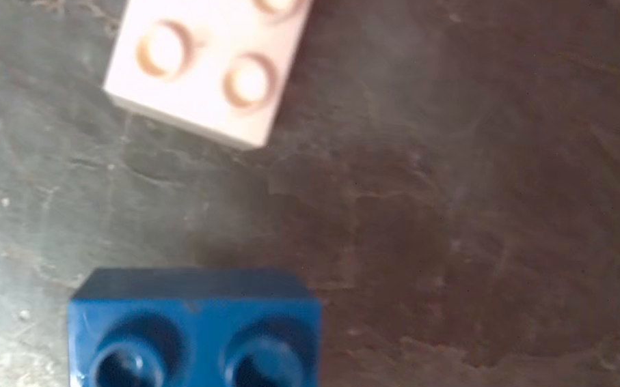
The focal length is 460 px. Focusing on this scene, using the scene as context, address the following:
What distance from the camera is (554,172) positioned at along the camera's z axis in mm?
156

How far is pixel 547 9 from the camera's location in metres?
0.153

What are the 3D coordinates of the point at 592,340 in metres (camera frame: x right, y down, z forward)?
(0.080, 0.042, 0.163)

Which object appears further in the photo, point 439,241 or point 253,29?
point 439,241

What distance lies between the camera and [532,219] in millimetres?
155

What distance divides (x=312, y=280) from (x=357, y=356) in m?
0.025

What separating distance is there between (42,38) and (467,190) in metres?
0.122

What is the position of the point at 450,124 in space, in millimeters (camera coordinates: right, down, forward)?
(36, -17, 145)

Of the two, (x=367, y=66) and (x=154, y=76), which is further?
(x=367, y=66)

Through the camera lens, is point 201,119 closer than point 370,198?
Yes

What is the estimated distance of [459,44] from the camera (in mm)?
145

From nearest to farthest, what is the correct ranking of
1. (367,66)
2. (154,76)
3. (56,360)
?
(154,76), (56,360), (367,66)

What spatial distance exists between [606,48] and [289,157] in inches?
3.62

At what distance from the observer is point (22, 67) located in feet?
0.352

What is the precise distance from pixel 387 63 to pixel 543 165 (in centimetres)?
5.3

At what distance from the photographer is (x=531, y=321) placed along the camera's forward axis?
6.16 inches

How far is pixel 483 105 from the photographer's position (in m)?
0.148

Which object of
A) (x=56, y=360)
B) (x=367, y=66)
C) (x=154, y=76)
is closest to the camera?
(x=154, y=76)

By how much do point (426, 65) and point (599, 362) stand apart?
99 mm

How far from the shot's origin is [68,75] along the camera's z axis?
0.365 ft

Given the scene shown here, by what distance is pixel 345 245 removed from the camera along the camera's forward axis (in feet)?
0.451

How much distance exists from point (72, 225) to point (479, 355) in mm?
124

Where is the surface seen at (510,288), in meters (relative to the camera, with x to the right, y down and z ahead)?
(0.055, 0.027, 0.154)
